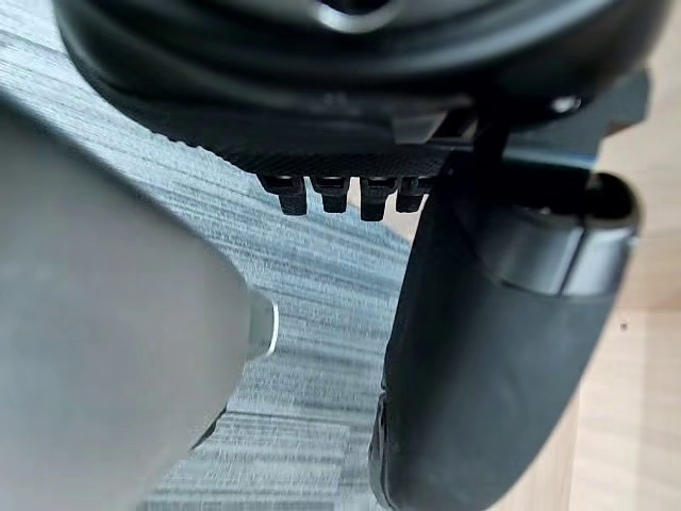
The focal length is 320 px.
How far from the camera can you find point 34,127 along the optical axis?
0.064m

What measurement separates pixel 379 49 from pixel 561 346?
4.8cm

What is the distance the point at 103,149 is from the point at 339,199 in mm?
419

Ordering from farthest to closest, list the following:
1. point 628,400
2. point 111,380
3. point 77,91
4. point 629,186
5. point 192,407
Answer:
point 628,400 → point 77,91 → point 192,407 → point 111,380 → point 629,186

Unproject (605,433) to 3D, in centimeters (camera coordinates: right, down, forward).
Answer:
(43.1, 28.1, 54.5)

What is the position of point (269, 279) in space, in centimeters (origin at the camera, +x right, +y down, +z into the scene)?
(-13.1, 1.3, 48.8)

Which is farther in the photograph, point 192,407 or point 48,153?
point 192,407

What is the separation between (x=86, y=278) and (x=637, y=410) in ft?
2.372

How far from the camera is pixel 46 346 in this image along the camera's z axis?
2.39 inches

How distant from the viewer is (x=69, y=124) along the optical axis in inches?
15.72

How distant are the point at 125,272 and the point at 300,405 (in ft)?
1.521

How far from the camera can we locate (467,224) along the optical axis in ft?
0.156

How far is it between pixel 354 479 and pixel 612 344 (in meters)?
0.521

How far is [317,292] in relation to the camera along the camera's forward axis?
519mm

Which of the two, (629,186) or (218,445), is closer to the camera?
(629,186)

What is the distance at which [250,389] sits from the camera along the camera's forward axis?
0.461 metres

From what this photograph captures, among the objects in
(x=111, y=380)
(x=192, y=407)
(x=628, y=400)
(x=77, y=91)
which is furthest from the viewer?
(x=628, y=400)

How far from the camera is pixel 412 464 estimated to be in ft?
0.211

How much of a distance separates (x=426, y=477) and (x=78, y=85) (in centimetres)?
57.7

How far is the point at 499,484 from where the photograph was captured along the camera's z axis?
0.061 meters

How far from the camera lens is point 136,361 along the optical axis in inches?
3.07

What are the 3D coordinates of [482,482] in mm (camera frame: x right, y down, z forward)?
(24, 40, 61)

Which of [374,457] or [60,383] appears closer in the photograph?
[60,383]
